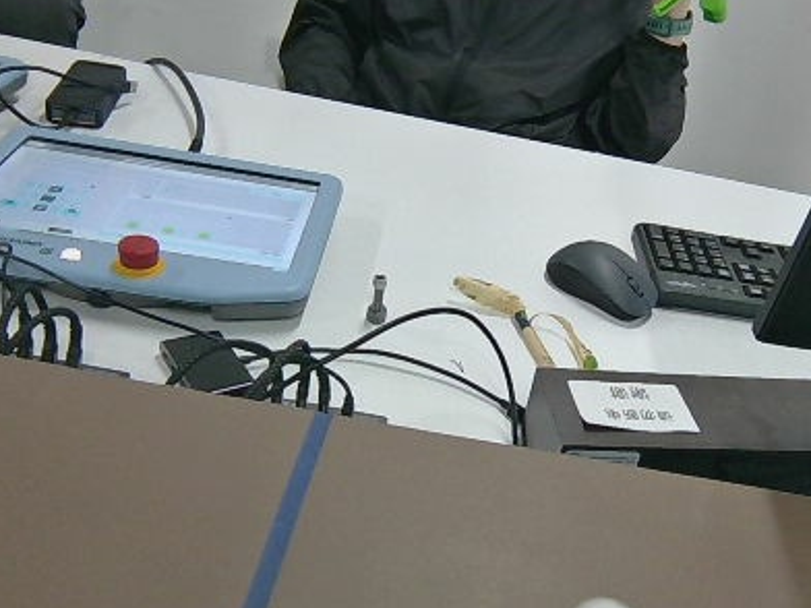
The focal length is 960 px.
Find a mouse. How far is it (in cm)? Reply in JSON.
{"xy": [598, 274], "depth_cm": 85.3}
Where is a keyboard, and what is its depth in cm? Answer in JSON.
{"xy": [716, 274], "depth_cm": 91.6}
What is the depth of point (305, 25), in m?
1.473
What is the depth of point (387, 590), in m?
0.421
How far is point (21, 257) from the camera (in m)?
0.697
